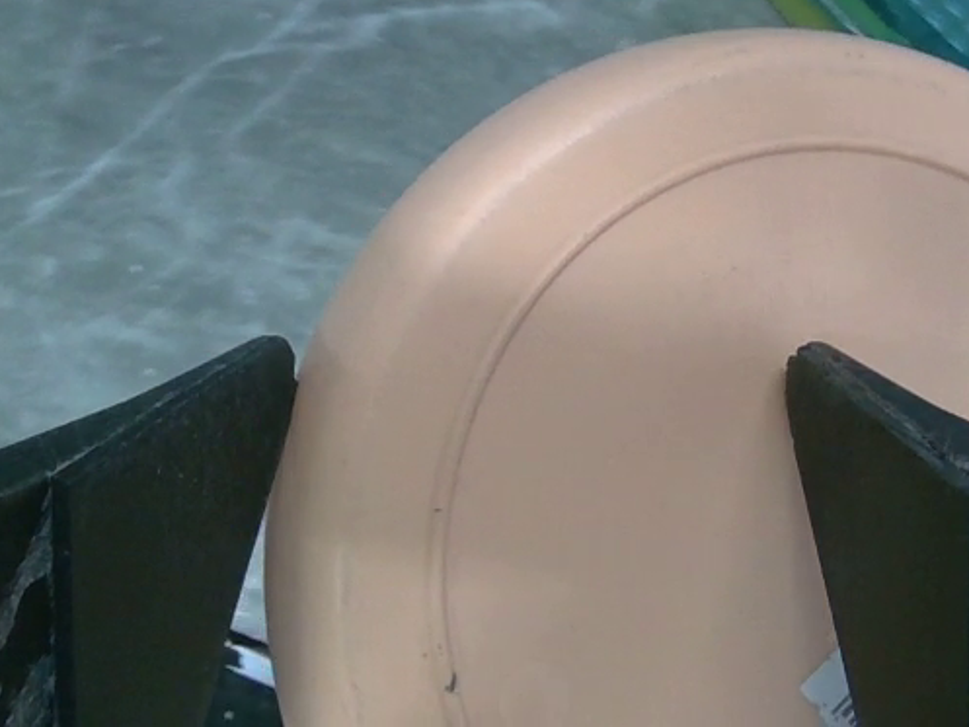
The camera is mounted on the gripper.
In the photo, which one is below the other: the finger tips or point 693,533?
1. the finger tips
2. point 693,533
2. point 693,533
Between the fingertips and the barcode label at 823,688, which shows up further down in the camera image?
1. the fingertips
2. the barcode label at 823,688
2. the barcode label at 823,688
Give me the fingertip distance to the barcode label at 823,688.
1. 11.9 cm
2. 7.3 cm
2. 7.3 cm
